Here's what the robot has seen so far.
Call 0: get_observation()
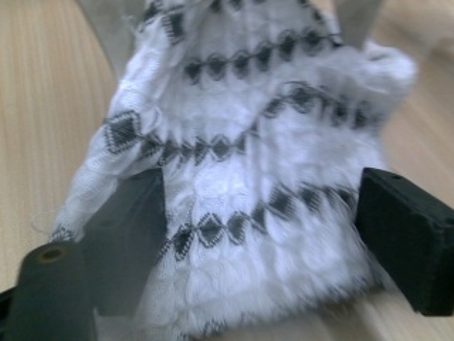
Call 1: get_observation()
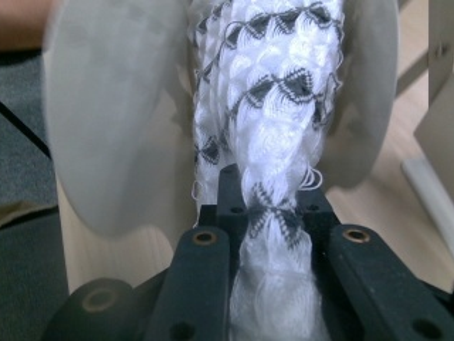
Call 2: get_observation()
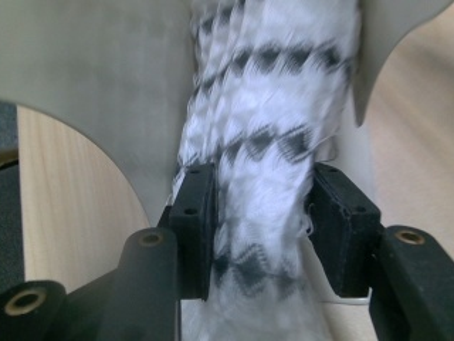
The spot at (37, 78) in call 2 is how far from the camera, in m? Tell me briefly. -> Estimated at 0.067 m.
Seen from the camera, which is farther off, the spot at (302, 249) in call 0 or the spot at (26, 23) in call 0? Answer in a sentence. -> That would be the spot at (26, 23) in call 0.
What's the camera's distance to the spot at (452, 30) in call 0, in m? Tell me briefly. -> 0.171 m or so.
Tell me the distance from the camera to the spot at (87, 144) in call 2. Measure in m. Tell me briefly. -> 0.174 m, roughly.
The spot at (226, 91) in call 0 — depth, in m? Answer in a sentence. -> The camera is 0.110 m from the spot at (226, 91) in call 0.
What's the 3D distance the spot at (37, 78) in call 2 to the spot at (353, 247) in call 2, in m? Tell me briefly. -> Close to 0.080 m.
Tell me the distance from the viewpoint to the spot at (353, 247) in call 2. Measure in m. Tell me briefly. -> Depth: 0.072 m.
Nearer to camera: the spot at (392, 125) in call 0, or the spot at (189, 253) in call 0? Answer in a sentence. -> The spot at (189, 253) in call 0 sits closer.
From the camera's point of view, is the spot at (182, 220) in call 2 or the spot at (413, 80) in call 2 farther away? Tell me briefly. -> The spot at (413, 80) in call 2.
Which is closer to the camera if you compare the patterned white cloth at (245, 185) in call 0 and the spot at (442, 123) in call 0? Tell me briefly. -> The patterned white cloth at (245, 185) in call 0.
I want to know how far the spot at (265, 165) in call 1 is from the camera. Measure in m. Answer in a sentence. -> The camera is 0.083 m from the spot at (265, 165) in call 1.
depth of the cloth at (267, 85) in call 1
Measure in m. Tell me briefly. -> Estimated at 0.088 m.
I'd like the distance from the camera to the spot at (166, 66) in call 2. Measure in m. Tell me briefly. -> 0.124 m, roughly.
